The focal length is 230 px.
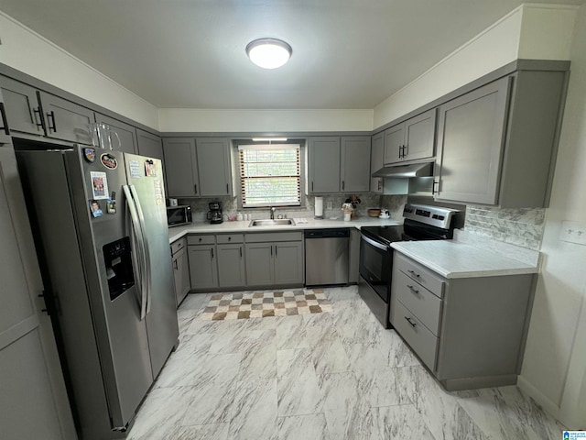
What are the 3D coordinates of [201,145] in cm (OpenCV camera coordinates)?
(-130, -107, 323)

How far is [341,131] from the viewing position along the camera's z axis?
335 cm

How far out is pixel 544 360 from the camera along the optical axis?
154 centimetres

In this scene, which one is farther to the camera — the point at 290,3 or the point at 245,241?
the point at 245,241

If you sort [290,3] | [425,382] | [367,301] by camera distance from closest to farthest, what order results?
[290,3]
[425,382]
[367,301]

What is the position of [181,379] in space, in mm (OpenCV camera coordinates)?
(-895, 1278, 1818)

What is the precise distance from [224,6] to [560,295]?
108 inches

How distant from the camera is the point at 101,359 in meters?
1.30

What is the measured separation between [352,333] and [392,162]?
2057mm

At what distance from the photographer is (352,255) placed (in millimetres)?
3195

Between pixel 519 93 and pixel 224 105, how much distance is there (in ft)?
9.86

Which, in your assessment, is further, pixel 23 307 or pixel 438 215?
pixel 438 215

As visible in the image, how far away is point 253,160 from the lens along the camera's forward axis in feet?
12.0

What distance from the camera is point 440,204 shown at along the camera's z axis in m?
2.41

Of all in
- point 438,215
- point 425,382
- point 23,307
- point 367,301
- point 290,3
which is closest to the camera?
point 23,307

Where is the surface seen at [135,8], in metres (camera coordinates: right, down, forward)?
(-0.94, -1.26, 1.35)

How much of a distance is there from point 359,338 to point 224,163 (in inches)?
110

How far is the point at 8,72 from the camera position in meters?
1.32

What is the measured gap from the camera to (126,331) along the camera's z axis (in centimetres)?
143

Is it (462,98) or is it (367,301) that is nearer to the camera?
(462,98)

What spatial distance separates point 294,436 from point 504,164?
2.19 meters

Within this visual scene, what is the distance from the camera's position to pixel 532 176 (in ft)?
4.87

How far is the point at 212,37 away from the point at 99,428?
264 cm
